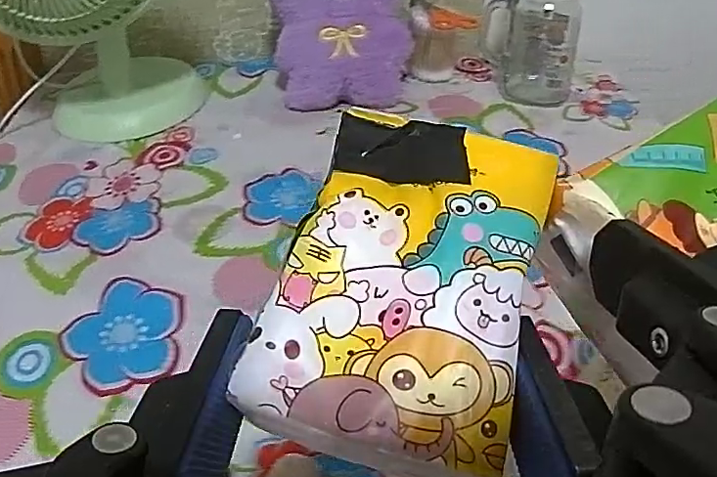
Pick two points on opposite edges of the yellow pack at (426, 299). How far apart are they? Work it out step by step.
Physical size ≈ 4.5 cm
Edges: (287, 259), (520, 327)
Size in pixels = √((520 - 287)² + (327 - 259)²) = 243 px
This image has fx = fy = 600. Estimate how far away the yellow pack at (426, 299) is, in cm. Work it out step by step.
Distance = focal length × physical size / size in pixels = 600 × 4.5 / 243 = 11.1 cm
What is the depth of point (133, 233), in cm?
43.4
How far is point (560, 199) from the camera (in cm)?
12.9
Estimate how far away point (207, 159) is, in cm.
52.5
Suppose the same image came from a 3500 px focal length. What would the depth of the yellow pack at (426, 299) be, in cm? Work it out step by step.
Distance = focal length × physical size / size in pixels = 3500 × 4.5 / 243 = 64.8 cm
